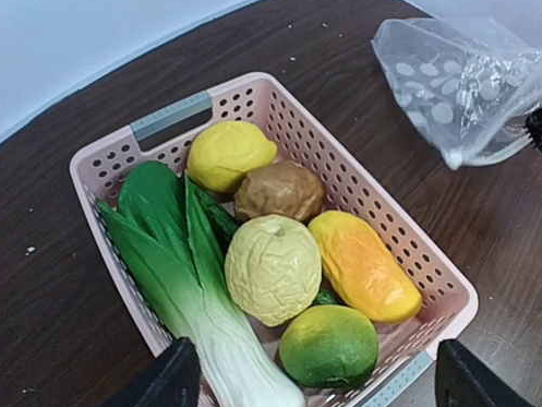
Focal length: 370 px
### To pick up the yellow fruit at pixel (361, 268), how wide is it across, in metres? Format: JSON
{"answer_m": 0.053}

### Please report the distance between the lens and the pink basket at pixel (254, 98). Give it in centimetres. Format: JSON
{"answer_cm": 36.4}

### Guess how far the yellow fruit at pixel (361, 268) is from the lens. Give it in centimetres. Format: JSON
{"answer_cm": 28.2}

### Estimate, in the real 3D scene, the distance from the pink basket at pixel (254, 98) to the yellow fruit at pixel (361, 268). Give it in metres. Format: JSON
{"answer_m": 0.197}

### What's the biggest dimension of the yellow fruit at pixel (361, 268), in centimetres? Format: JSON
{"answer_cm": 11.0}

